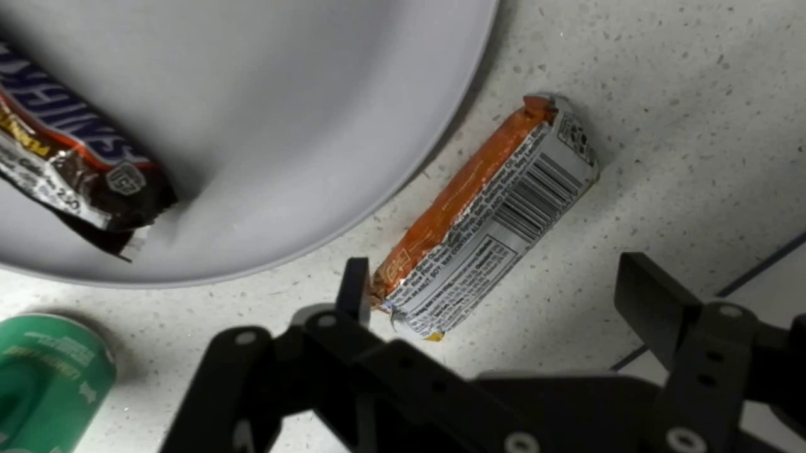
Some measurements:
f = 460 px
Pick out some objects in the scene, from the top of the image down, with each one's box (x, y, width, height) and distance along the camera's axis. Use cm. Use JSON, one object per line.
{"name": "gray plate", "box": [0, 0, 497, 288], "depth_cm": 18.2}
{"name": "brown Snickers bar", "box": [0, 36, 177, 225], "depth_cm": 15.4}
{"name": "green can", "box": [0, 313, 116, 140], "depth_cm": 18.7}

